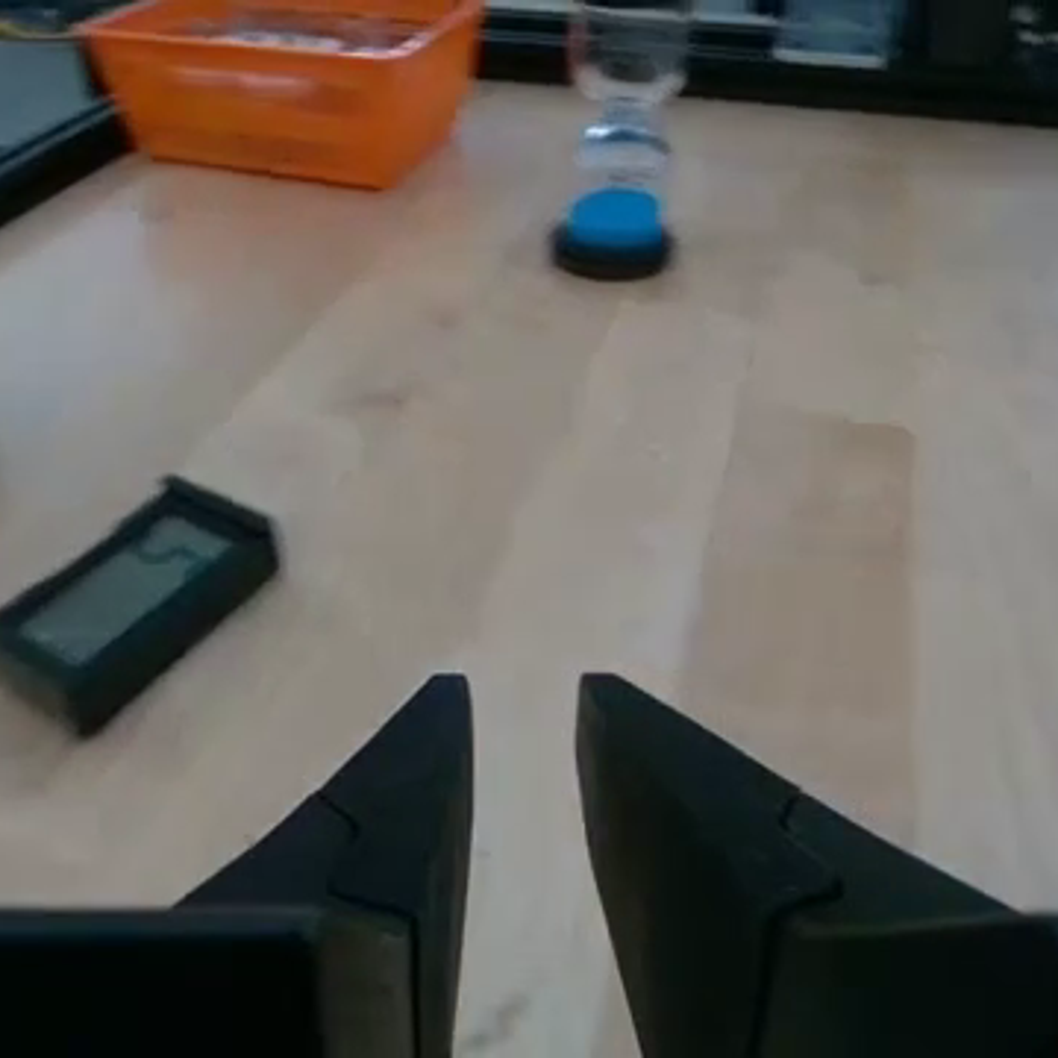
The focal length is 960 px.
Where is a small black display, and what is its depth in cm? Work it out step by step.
Position in the image: (98, 630)
Edges: (15, 688), (250, 512)
Span in pixels = √((250 - 15)² + (688 - 512)²) = 294 px
Actual span ≈ 6.3 cm
Distance from the camera = focal length · actual span / span in pixels = 960 · 6.3 / 294 = 20.6 cm
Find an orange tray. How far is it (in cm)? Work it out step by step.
Position in the image: (265, 107)
Edges: (113, 94), (462, 94)
Span in pixels = 462 - 113 = 349 px
Actual span ≈ 15.5 cm
Distance from the camera = focal length · actual span / span in pixels = 960 · 15.5 / 349 = 42.6 cm
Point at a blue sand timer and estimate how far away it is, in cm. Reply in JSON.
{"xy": [612, 245], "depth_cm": 33.7}
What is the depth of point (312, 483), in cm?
25.4
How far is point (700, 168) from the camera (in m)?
0.415
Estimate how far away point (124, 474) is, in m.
0.260
